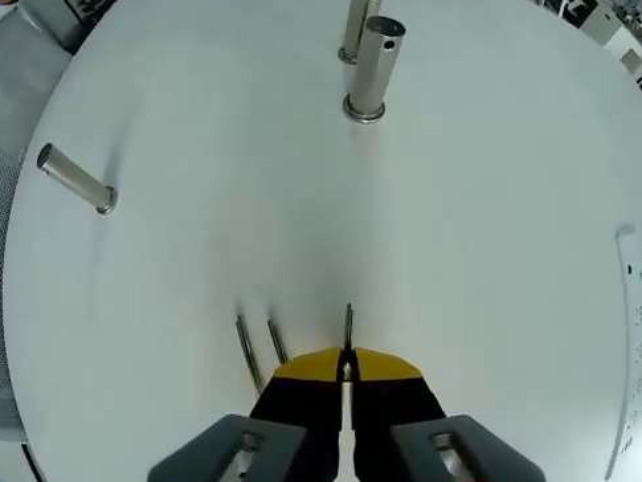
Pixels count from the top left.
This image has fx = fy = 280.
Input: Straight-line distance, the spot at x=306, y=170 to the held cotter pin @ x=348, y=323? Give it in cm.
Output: ~8.2 cm
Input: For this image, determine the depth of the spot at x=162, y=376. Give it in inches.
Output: Looks like 4.6 in.
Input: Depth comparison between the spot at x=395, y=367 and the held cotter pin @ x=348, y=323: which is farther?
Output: The held cotter pin @ x=348, y=323 is further.
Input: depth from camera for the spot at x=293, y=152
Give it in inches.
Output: That's 5.9 in.
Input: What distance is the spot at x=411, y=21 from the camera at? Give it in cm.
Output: The camera is 18.9 cm from the spot at x=411, y=21.
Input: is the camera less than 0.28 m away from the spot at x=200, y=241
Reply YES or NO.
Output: YES
